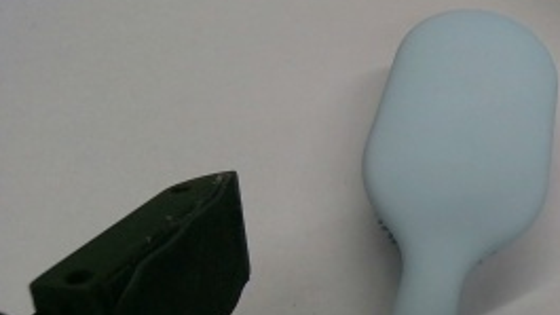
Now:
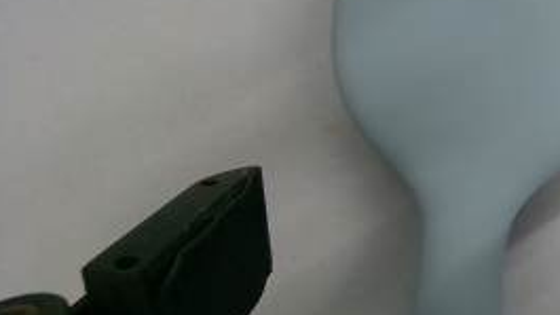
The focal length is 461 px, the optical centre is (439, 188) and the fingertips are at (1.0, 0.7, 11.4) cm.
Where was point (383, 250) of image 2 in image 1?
[364, 309]
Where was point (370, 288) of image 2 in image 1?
out of view
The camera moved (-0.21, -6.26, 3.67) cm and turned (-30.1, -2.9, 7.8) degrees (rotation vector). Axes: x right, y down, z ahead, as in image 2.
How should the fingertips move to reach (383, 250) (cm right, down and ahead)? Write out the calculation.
Match in image 1: (364, 309)
Lens distortion: small
Corrected for the turn = (364, 309) rotated by (30.1, 2.9, -7.8) degrees = (389, 69)
Parallax in y = 69 - 250 = -181 px
Pixels from centre = 69 - 188 = -119 px
Depth = (focal length * move down - pixels from centre * move ahead) / parallax = (461 * (-6.26) - (-119) * 3.67) / (-181) = (-2885.86 - (-436.73)) / (-181) = -2449.13 / (-181) = 13.5 cm
Right of the camera = (x - centre x) * depth / focal length = (383 - 439) * 13.5 / 461 = -1.6 cm
Down from the camera = (y - centre y) * depth / focal length = (250 - 188) * 13.5 / 461 = 1.8 cm
From the fingertips = (right, down, depth) - fingertips = (-1.6, 1.8, 13.5) - (1.0, 0.7, 11.4) = (-2.6, 1.1, 2.1) cm
Would closing now pinch that exact spot? no
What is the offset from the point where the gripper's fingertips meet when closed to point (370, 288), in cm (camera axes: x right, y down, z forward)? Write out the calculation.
Match in image 1: out of view, so can't triangulate
Depth by eye ≈ 13.5 cm
Right of the camera = (x - centre x) * depth / focal length = (370 - 439) * 13.5 / 461 = -2.0 cm
Down from the camera = (y - centre y) * depth / focal length = (288 - 188) * 13.5 / 461 = 2.9 cm
From the fingertips = (right, down, depth) - fingertips = (-2.0, 2.9, 13.5) - (1.0, 0.7, 11.4) = (-3.0, 2.2, 2.1) cm
Would closing now pinch that exact spot? no
